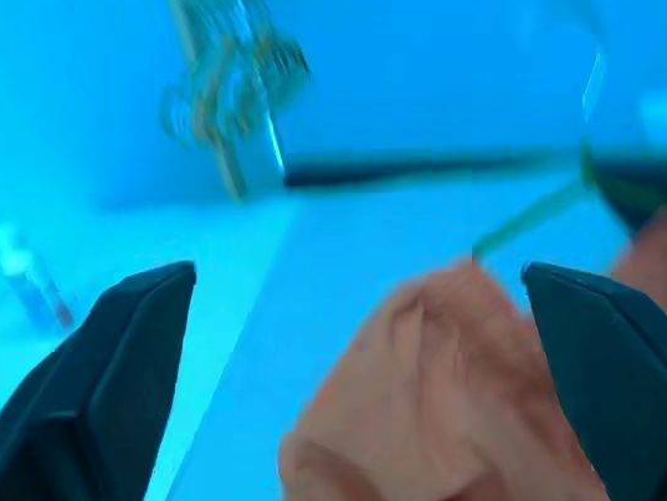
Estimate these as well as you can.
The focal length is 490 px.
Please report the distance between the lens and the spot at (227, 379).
Approximately 44.4 cm.
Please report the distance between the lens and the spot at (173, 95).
Approximately 67.2 cm.
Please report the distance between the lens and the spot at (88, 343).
Approximately 6.8 cm.
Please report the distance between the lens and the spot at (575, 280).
Approximately 9.1 cm.
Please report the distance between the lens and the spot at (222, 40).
Approximately 71.9 cm.
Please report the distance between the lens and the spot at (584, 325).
Approximately 8.7 cm.
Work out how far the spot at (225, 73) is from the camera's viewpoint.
69.1 cm from the camera.
